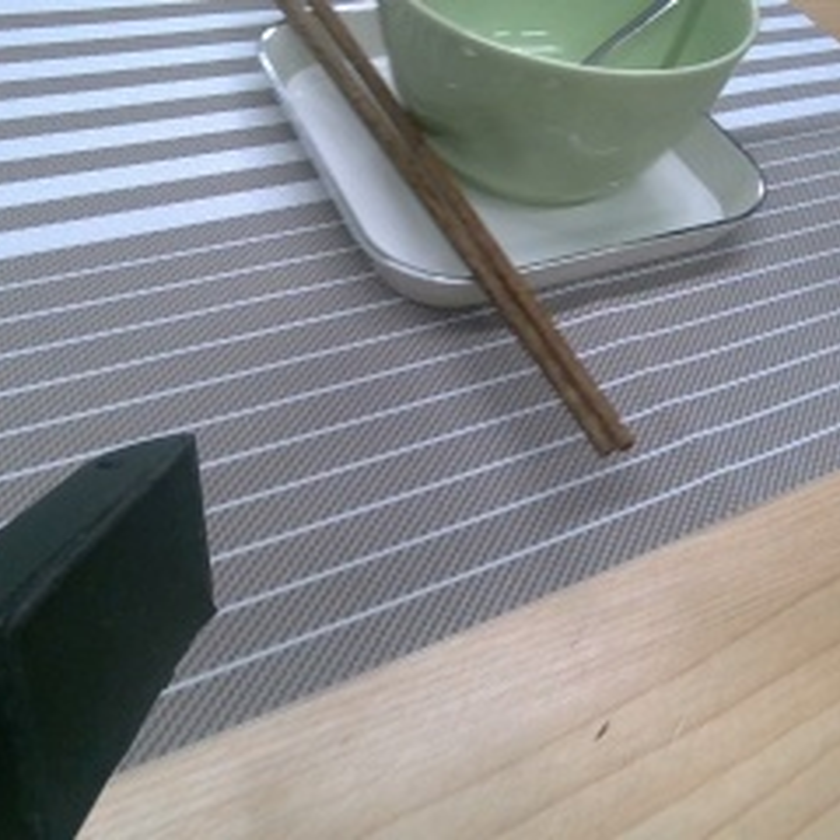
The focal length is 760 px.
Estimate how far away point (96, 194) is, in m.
0.239
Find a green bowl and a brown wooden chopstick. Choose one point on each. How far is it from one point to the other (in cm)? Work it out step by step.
Green bowl: at (547, 127), depth ~ 21.9 cm
Brown wooden chopstick: at (488, 264), depth ~ 22.0 cm
Offset in the image plane ~ 4.3 cm
Depth offset = 22.0 - 21.9 = 0.1 cm
Total distance = sqrt(offset in the image plane**2 + depth offset**2) = sqrt(4.3**2 + 0.1**2) = 4.3 cm
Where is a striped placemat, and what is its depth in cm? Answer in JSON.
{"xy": [54, 278], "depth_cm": 21.7}
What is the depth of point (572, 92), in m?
0.205
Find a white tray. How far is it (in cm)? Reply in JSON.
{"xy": [698, 190], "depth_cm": 28.5}
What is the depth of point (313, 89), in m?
0.284
